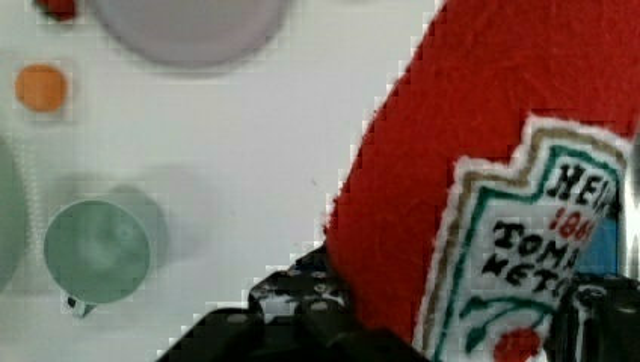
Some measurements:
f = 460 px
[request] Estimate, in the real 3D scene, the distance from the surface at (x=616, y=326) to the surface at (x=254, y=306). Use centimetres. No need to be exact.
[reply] Around 8 centimetres, point to point.
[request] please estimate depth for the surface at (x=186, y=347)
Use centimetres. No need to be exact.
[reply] Roughly 10 centimetres.
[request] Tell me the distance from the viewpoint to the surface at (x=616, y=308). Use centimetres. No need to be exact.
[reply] Approximately 11 centimetres.
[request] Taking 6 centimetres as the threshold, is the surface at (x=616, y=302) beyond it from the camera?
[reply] Yes.
